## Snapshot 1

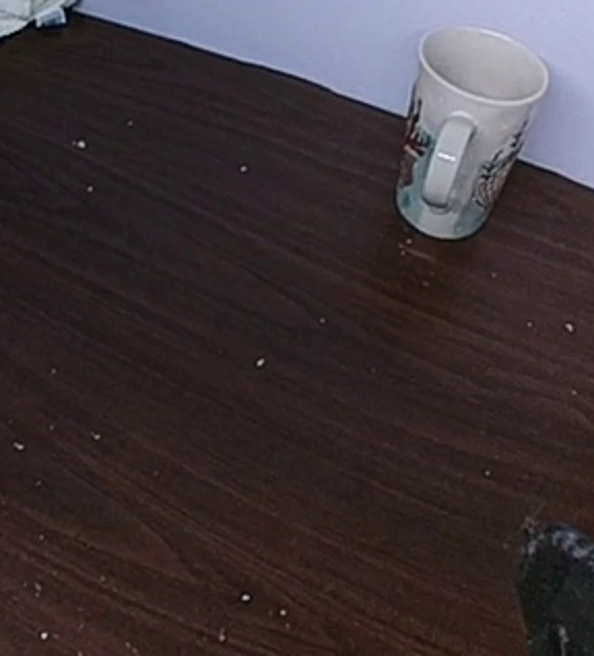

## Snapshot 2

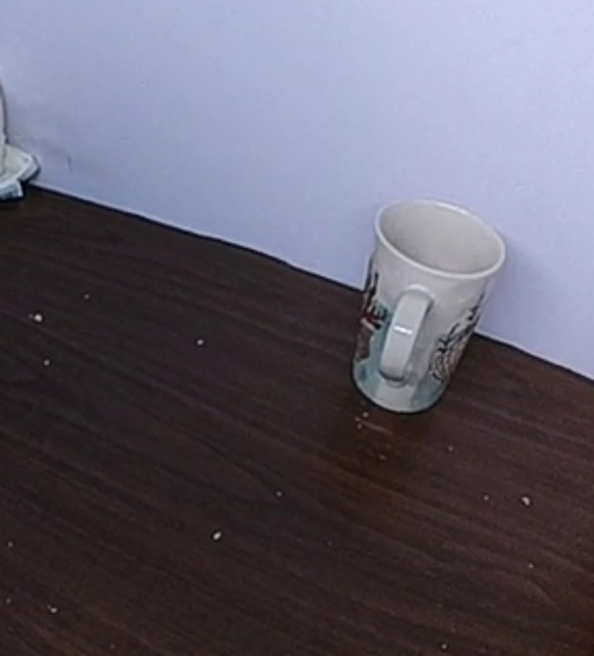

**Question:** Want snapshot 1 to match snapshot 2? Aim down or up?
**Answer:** Up.

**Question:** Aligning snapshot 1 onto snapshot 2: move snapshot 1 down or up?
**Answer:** Down.

